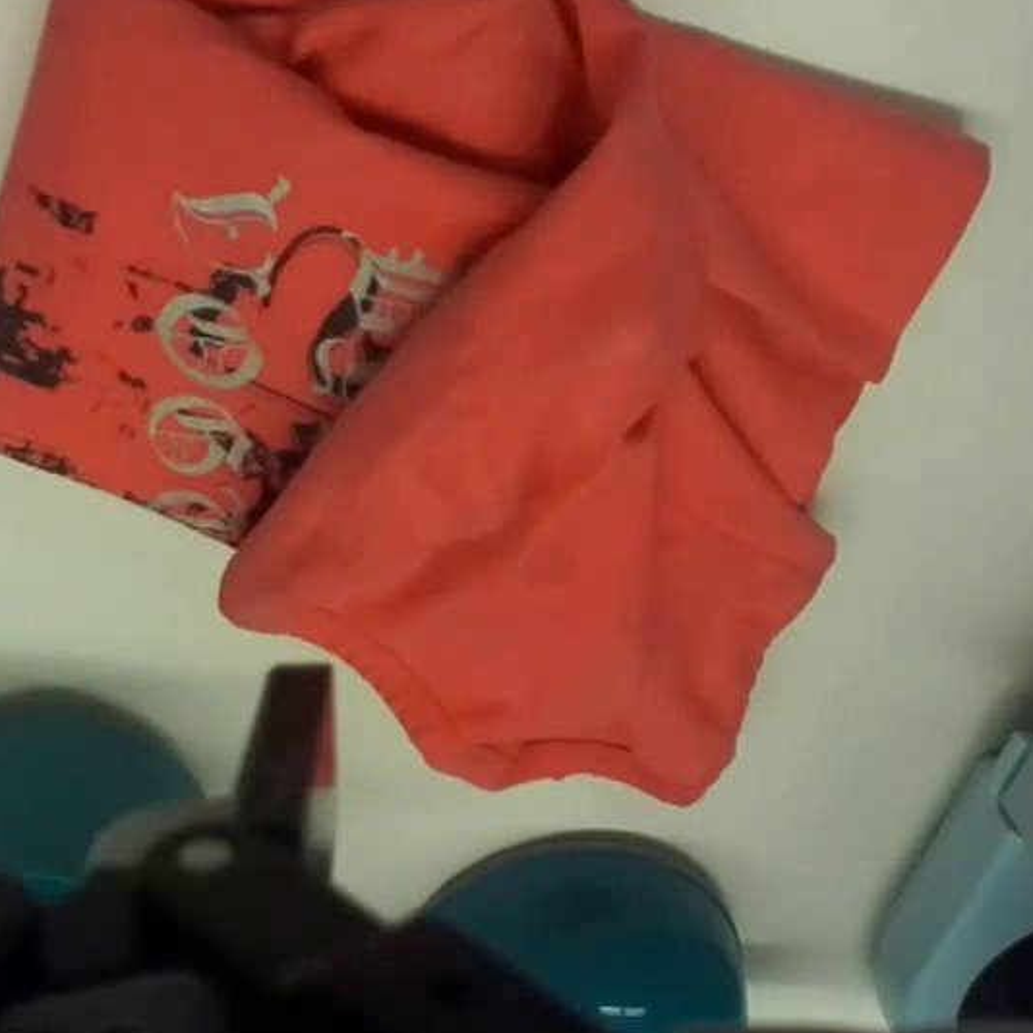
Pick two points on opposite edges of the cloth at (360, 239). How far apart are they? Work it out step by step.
True size ≈ 23.8 cm
Endpoints: (42, 42), (811, 520)
Apparent size = sqrt((811 - 42)^2 + (520 - 42)^2) = 905 px
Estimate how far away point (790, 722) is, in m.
0.477
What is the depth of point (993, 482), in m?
0.435
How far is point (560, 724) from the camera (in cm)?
40.7
